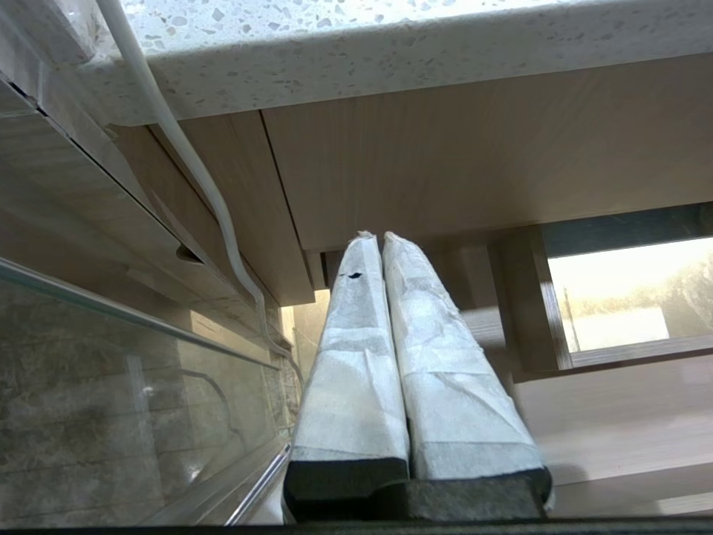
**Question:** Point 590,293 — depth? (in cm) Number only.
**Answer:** 75.6

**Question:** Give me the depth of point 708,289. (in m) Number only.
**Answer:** 0.765

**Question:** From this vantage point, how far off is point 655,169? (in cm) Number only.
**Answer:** 40.3

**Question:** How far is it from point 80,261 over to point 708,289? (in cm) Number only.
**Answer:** 86.3

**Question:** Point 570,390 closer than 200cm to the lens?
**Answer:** yes

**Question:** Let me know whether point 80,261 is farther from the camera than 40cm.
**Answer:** no

